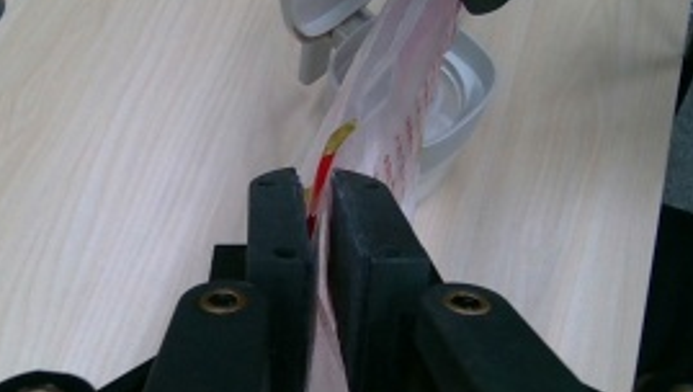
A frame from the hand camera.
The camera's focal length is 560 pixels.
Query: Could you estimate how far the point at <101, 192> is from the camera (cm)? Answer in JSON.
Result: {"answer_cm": 36.1}
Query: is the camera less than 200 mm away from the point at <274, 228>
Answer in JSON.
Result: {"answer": true}
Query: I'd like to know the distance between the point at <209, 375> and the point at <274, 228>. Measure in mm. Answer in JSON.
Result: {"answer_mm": 35}
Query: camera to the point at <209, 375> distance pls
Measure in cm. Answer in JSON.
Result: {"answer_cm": 6.1}
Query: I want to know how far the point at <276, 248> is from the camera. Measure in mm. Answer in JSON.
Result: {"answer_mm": 87}
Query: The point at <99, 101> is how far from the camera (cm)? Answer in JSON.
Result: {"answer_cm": 38.7}
